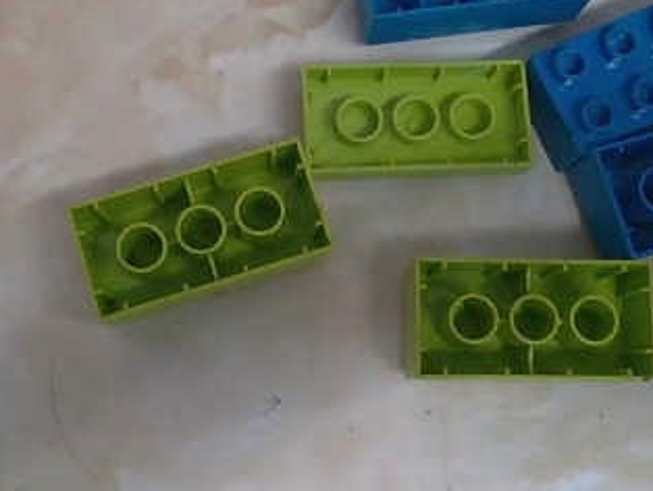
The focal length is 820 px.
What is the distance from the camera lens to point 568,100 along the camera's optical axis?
228 millimetres

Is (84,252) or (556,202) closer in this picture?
(84,252)

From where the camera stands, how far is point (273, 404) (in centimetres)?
22.6

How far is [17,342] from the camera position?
224mm

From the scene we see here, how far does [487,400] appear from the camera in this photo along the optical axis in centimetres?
23.0

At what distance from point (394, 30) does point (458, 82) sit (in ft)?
0.078

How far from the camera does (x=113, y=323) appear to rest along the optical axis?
0.744ft

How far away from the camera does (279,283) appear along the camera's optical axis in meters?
0.232

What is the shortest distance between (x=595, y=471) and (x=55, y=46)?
0.197m

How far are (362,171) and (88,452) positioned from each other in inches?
4.23

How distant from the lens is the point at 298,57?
0.245 m

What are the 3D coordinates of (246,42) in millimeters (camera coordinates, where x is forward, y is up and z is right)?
(244, 60, -24)

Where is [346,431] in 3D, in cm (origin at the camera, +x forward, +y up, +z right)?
(22.6, -5.1, 0.5)

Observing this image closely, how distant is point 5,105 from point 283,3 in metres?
0.088

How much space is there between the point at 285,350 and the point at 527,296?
0.067 meters

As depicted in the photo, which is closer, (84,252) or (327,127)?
(84,252)

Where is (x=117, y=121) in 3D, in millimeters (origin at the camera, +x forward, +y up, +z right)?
(237, 36, -61)

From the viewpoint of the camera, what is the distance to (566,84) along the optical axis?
22.8 centimetres

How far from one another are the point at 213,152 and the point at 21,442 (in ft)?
0.317

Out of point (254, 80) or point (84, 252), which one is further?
point (254, 80)

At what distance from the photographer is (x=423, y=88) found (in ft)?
0.777
